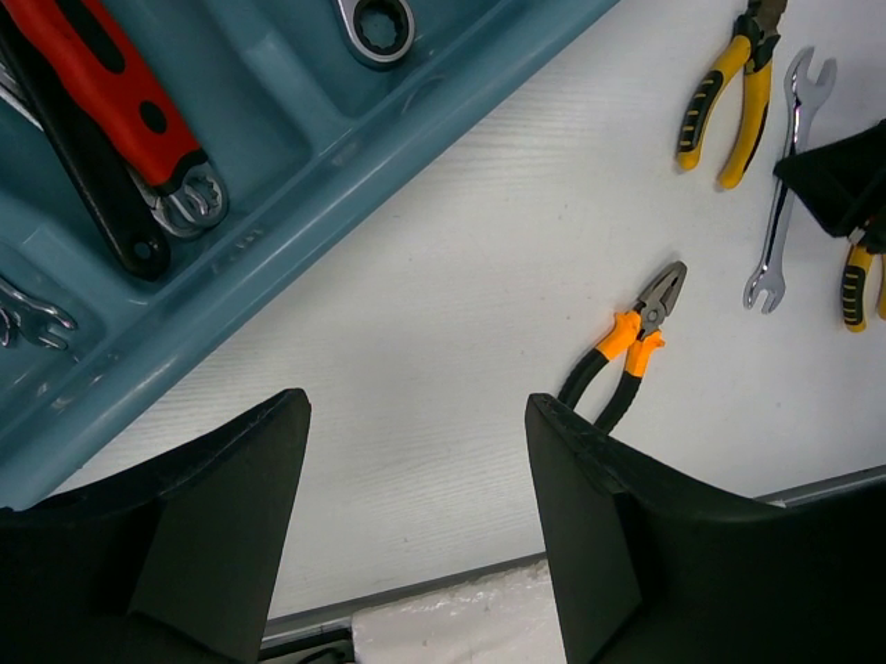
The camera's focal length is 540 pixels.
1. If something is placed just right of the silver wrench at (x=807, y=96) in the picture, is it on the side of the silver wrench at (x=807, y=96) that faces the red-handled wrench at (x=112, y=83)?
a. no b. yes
a
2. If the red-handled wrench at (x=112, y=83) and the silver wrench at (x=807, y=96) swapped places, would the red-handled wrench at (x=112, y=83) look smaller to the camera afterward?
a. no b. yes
b
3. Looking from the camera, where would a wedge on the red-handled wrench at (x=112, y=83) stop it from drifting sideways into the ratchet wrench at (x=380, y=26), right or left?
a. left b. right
b
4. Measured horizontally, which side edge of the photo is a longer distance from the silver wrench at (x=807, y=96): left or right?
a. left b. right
a
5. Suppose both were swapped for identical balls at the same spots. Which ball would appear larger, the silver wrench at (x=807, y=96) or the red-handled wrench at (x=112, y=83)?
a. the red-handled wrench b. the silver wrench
a
